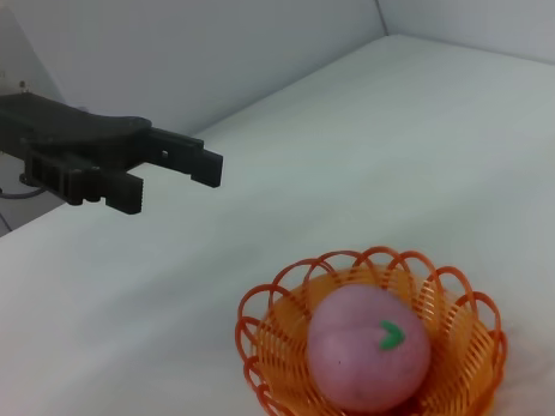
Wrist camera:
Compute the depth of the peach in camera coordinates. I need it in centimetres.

Approximately 37.5 cm.

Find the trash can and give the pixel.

I don't see the trash can anywhere in the frame.

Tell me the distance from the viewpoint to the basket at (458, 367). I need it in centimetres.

Approximately 38.7 cm.

